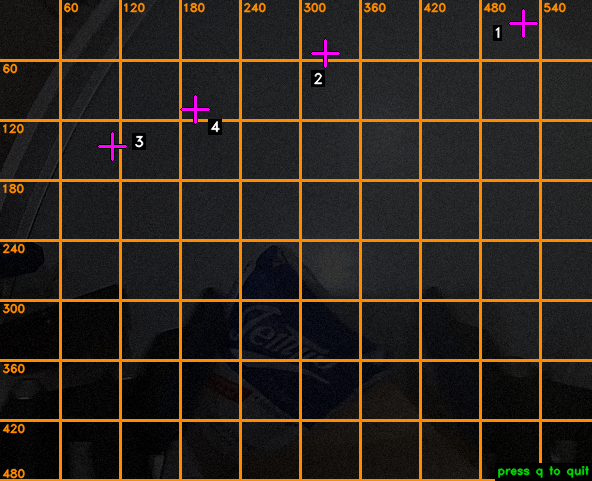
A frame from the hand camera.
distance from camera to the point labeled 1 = 15.1 cm
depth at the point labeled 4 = 17.0 cm
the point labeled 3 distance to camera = 17.6 cm
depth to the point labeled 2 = 16.4 cm
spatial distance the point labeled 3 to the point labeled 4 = 5.1 cm
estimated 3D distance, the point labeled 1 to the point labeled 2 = 11.6 cm
